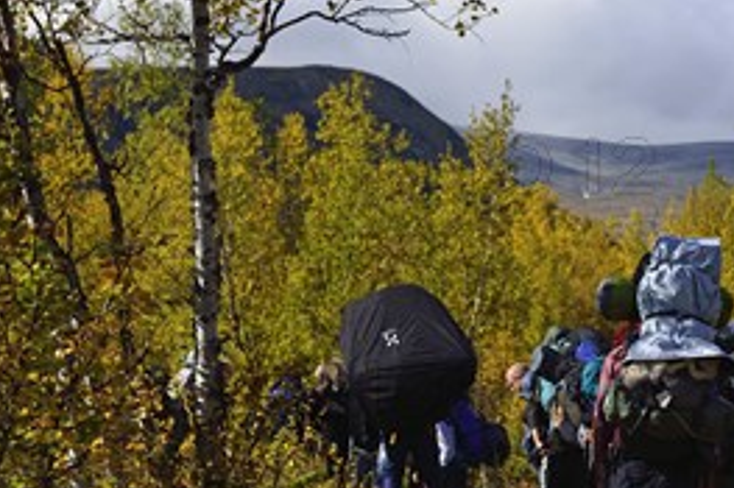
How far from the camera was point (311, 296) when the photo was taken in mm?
30927

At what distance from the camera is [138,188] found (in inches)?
1652

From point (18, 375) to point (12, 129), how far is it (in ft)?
16.5

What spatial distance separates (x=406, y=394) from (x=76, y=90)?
459 centimetres

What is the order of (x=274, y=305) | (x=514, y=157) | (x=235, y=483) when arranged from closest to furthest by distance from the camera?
(x=235, y=483)
(x=274, y=305)
(x=514, y=157)

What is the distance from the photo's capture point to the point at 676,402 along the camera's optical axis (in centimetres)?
900

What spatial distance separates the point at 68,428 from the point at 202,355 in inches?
206

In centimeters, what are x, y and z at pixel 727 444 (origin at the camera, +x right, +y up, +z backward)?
(214, -120, -930)

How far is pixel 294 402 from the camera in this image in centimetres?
1245

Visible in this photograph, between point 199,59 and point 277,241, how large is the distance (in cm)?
2540

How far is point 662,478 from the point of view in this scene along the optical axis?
924cm

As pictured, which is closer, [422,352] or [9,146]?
[9,146]

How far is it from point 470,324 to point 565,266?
2671cm

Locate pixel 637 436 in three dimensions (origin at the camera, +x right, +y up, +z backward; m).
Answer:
(1.58, -1.13, -9.19)

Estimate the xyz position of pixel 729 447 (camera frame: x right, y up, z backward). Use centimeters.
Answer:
(233, -131, -1004)

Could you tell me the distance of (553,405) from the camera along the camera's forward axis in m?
13.6

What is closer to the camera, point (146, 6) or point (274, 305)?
point (146, 6)

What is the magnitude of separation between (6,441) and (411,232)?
27.4m

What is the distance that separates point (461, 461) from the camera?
15575 mm

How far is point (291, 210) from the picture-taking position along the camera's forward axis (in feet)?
152

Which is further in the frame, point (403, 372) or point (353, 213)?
point (353, 213)

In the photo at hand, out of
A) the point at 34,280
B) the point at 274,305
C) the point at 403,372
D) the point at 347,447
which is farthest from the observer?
the point at 274,305

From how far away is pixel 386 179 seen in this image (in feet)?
119
